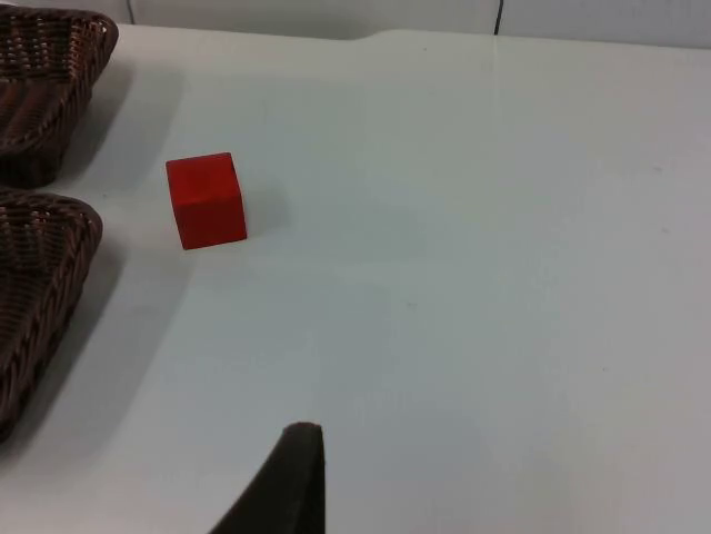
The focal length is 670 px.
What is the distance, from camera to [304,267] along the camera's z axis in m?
0.51

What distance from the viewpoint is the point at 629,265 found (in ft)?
1.68

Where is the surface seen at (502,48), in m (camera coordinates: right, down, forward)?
(0.153, -0.246, 0.705)

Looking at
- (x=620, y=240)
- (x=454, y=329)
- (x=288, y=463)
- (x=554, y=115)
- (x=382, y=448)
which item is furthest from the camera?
(x=554, y=115)

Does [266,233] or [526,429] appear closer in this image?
[526,429]

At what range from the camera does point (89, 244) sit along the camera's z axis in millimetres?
434

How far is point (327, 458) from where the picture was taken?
1.337 feet

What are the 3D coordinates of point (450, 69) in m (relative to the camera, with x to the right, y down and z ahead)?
(0.096, -0.216, 0.680)

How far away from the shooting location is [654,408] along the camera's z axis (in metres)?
0.43

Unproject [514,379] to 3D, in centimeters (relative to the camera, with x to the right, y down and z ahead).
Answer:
(10.5, 6.2, 44.6)

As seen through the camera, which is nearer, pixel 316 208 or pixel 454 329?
pixel 454 329

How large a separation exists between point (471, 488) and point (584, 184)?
296 millimetres

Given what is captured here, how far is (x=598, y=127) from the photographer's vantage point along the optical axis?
2.041 feet

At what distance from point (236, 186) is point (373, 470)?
0.23 m

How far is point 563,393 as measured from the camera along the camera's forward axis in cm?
44.0

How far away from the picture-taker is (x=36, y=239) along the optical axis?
18.46 inches

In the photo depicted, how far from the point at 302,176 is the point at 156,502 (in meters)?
0.29

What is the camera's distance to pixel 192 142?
60.0 centimetres

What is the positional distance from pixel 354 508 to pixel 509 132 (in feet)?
1.24

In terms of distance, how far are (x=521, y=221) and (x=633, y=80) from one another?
0.24 metres

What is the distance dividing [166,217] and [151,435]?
192 mm

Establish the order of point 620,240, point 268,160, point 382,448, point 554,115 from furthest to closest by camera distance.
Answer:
point 554,115, point 268,160, point 620,240, point 382,448
